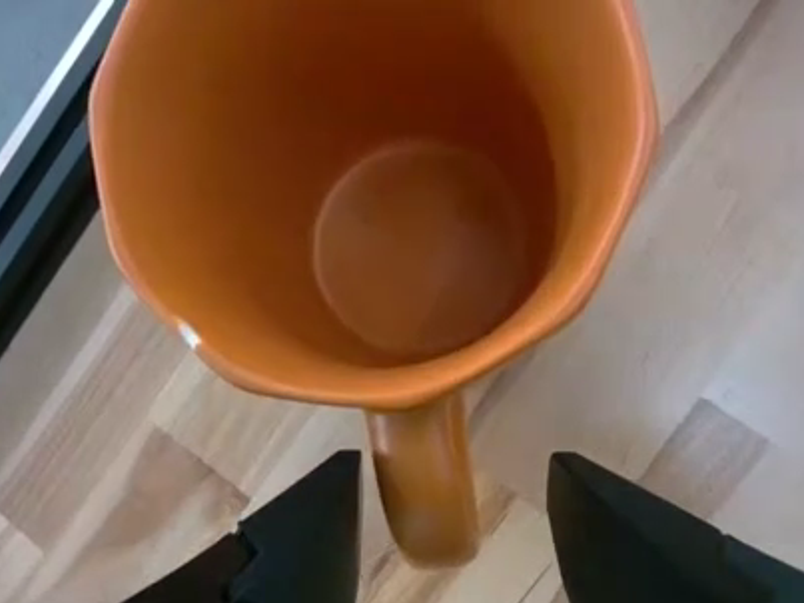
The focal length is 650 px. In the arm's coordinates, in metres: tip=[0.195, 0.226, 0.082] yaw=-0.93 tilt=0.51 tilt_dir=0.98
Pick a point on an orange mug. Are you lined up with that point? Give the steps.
Orange mug: at (376, 190)
Going straight down, the gripper lands at: (464, 475)
Offset right in the picture ≈ -0.030 m
Offset up in the picture ≈ 0.081 m
Picture right, in the arm's axes = (cos(yaw), sin(yaw)) = (cos(-0.93), sin(-0.93)) = (0.598, -0.802)
Picture up, in the arm's axes = (-sin(yaw), cos(yaw)) = (0.802, 0.598)
Move = offset right × picture right + offset up × picture up = -0.030 × (0.598, -0.802) + 0.081 × (0.802, 0.598) = (0.047, 0.072) m
Target = tip + move = (0.195, 0.226) + (0.047, 0.072) = (0.242, 0.298) m
Length of the move = √(0.047² + 0.072²) = 0.086 m
Lined up (within 0.02 m)? 0.086 ≥ 0.02, so no
